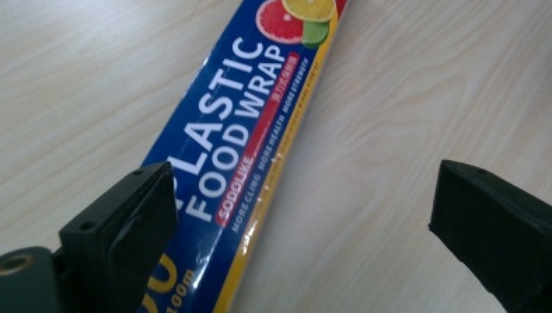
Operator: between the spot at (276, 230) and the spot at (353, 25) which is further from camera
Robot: The spot at (353, 25)
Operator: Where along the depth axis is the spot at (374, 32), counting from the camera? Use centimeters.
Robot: 23.0 cm
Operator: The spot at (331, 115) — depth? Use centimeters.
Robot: 19.5 cm
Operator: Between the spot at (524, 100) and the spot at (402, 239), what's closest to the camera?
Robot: The spot at (402, 239)
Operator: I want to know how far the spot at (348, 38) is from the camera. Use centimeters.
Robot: 22.4 cm
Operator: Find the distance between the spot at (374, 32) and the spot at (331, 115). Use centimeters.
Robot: 8.6 cm
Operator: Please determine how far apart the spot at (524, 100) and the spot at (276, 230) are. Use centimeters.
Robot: 21.0 cm
